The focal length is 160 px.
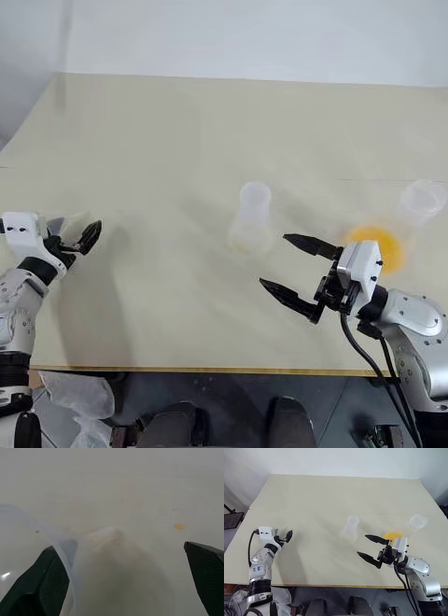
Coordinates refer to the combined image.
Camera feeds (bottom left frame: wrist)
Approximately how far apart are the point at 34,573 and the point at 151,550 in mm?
93

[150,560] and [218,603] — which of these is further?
[150,560]

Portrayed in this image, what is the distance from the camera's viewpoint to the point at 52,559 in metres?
0.069

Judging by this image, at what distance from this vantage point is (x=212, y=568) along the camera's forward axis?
70 millimetres

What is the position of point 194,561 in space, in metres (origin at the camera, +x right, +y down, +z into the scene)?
(0.047, 0.017, 0.088)

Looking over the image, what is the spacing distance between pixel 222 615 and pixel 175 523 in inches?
4.06

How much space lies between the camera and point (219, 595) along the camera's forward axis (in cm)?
6.5

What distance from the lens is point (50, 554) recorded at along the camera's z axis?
7.2 cm

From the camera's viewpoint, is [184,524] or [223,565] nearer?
[223,565]

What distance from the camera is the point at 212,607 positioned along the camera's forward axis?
6.9cm

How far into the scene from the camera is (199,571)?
3.24 inches

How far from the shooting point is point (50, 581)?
0.067 metres

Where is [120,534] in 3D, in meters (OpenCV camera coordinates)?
(0.008, 0.003, 0.148)

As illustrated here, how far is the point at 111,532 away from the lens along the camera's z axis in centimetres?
14.9

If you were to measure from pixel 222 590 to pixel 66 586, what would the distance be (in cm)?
7.0

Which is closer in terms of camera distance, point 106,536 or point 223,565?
point 223,565
